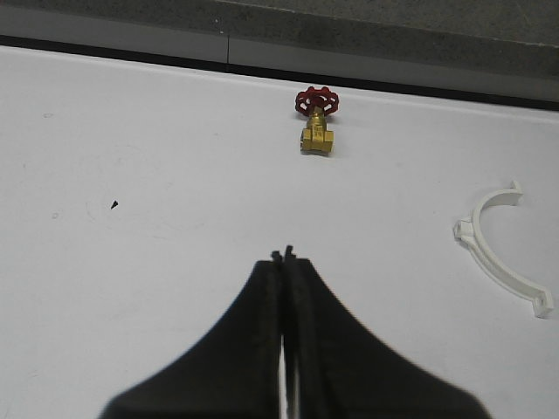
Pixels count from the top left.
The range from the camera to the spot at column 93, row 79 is 52.5 cm.
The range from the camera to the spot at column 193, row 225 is 40.9 cm.
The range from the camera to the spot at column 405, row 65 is 54.8 cm.
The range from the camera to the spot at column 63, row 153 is 44.6 cm.
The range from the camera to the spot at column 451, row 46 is 51.6 cm.
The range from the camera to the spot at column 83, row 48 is 55.8 cm.
